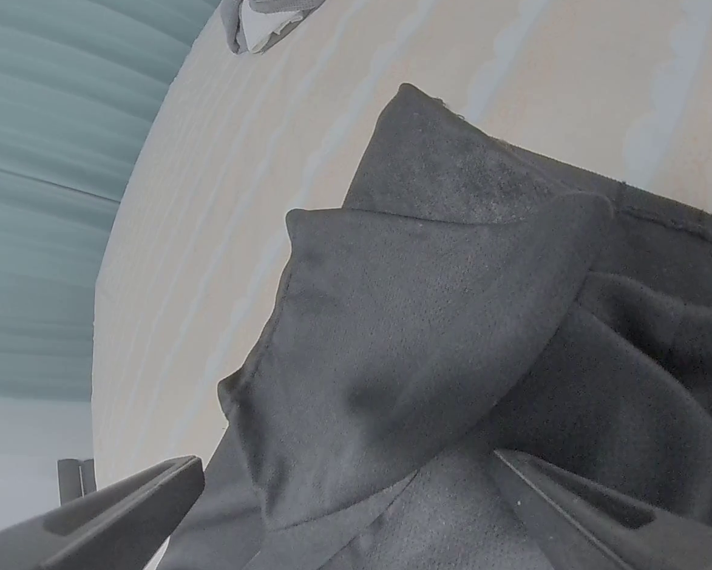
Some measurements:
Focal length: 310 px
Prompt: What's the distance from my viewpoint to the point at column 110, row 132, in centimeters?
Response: Approx. 103.6 centimeters.

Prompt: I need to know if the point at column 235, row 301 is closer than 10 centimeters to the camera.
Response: No.

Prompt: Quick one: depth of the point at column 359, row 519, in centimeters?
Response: Approx. 11.4 centimeters.

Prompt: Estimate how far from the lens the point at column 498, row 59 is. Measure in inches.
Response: Approx. 4.9 inches.

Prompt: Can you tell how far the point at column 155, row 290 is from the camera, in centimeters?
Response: Approx. 39.9 centimeters.

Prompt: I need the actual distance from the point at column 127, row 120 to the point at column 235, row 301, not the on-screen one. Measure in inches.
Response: Approx. 54.7 inches.

